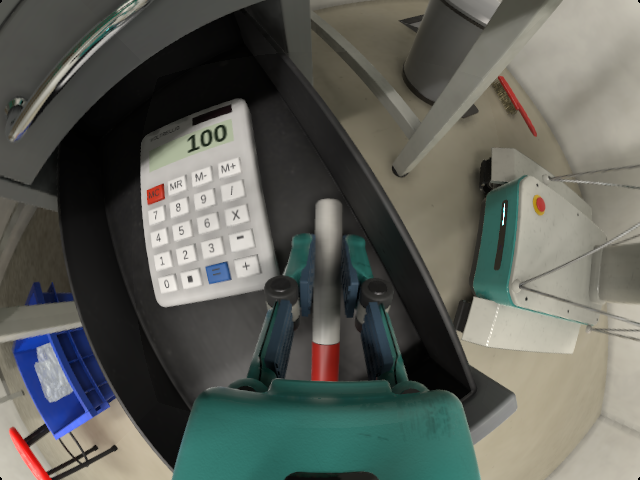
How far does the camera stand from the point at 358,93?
629 millimetres

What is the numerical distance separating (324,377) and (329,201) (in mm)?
108

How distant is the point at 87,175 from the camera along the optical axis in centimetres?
14.9

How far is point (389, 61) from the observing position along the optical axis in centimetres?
64.6

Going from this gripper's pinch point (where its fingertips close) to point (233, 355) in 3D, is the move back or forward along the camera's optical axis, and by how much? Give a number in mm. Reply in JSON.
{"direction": "forward", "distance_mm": 20}

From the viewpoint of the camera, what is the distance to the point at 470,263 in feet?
1.896

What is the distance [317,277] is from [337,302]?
0.063ft

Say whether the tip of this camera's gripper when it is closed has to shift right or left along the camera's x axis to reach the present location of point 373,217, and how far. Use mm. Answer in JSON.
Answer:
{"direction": "right", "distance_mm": 25}

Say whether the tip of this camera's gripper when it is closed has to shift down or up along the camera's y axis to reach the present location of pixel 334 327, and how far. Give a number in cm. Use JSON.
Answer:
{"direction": "down", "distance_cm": 3.8}

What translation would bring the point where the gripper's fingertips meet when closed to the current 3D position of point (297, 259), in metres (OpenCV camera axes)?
(-0.016, -0.005, -0.017)

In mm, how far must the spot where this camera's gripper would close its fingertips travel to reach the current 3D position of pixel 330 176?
69

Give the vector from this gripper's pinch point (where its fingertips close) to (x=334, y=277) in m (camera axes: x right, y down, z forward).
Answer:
(0.004, 0.007, 0.003)

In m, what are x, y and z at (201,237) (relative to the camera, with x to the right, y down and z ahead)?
(-0.081, -0.002, 0.150)

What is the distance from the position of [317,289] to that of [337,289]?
12mm

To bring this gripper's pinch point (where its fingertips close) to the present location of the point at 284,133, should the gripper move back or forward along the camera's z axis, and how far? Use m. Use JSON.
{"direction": "forward", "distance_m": 0.037}

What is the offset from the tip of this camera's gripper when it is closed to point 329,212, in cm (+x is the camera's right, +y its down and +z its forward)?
(0.1, -3.1, 0.7)

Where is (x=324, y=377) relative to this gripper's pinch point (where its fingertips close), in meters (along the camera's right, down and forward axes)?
(-0.002, 0.070, -0.004)

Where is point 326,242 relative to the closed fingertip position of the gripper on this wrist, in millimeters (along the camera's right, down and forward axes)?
(-1, -13, 5)

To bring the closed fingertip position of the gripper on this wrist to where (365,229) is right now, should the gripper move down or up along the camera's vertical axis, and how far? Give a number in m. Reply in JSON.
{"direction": "up", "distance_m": 0.022}

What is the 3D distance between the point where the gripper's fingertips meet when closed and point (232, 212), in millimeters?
71
